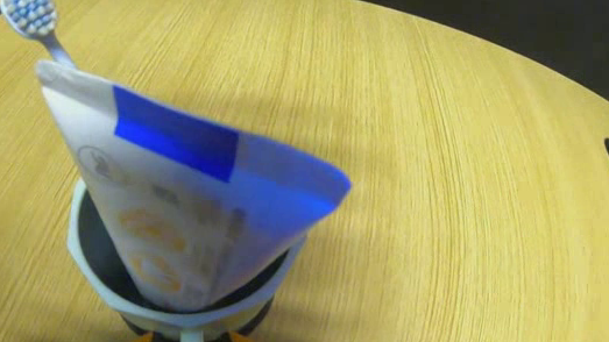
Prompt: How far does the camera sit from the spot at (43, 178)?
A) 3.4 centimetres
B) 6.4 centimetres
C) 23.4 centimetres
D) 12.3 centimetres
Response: C

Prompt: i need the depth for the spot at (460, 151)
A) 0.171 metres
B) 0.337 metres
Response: B

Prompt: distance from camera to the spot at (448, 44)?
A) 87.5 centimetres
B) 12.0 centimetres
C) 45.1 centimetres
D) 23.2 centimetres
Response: C

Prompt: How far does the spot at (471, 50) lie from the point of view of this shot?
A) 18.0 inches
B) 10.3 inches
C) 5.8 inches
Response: A

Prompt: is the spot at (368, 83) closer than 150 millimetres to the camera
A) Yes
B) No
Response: B

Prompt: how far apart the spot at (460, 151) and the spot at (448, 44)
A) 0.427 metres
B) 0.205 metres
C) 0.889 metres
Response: B

